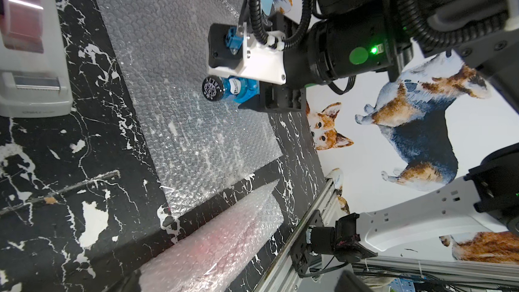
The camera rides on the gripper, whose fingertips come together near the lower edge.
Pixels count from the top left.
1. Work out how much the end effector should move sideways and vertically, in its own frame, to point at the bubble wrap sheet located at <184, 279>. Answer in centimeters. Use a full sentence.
Aligning the claw with the bubble wrap sheet located at <184, 279> in the gripper's frame takes 5.4 cm left and 9.5 cm down.
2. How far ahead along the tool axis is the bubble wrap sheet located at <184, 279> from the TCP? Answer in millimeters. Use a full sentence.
Along where the gripper points, the separation between its tips and the bubble wrap sheet located at <184, 279> is 70 mm.
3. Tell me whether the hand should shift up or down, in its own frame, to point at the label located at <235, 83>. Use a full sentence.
In the gripper's frame, pointing straight at the label located at <235, 83> requires the gripper to move up.
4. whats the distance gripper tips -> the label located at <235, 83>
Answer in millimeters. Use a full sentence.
Measured at the fingertips, my distance to the label located at <235, 83> is 209 mm.
